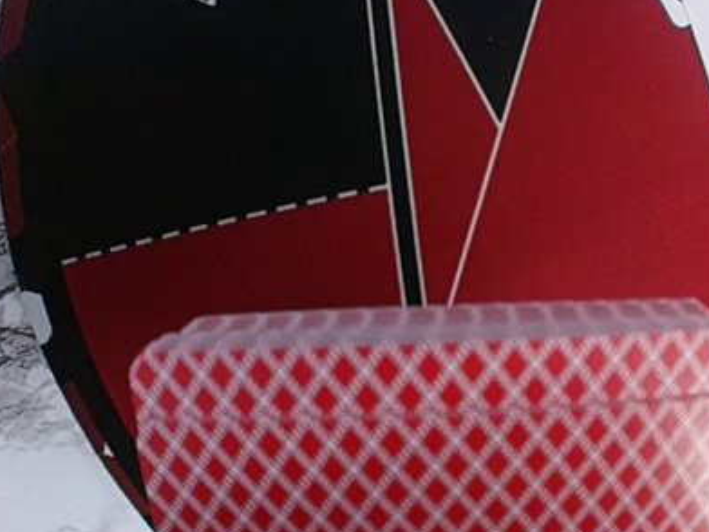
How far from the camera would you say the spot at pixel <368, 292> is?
15.2 cm

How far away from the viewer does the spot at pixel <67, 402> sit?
15.9 cm

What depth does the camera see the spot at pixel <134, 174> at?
14.8 cm

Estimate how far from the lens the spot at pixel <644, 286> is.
14.9 cm

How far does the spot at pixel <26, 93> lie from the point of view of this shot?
14.5 cm

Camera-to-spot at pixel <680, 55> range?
13.8 cm

